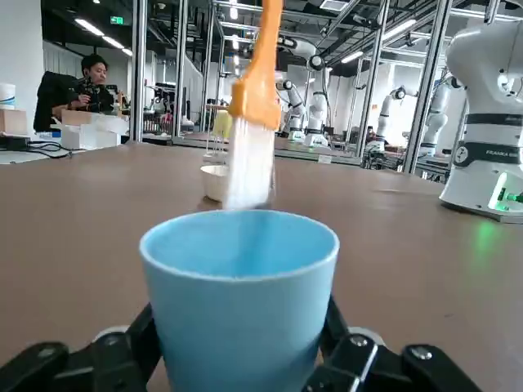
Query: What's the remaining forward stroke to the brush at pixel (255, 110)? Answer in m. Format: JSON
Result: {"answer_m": 0.007}
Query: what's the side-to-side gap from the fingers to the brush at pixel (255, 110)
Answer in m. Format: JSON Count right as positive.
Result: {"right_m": 0.005}
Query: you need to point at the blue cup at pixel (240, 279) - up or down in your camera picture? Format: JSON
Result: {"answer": "up"}
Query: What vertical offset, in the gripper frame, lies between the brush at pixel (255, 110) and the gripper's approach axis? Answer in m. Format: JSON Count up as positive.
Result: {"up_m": 0.093}
